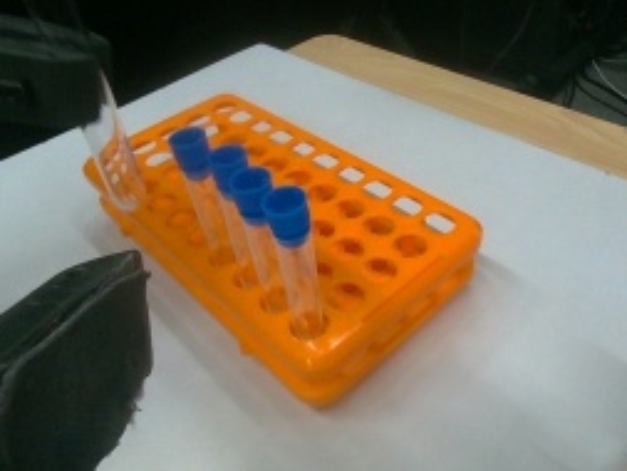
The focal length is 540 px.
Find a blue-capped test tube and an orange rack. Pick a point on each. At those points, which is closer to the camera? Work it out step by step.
Blue-capped test tube: pixel (286, 211), depth ≈ 19.5 cm
Orange rack: pixel (395, 241), depth ≈ 27.4 cm
Comparison: 19.5 < 27.4
Closer: blue-capped test tube
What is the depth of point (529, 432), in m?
0.244
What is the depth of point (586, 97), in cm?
164.8
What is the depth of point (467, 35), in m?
1.508
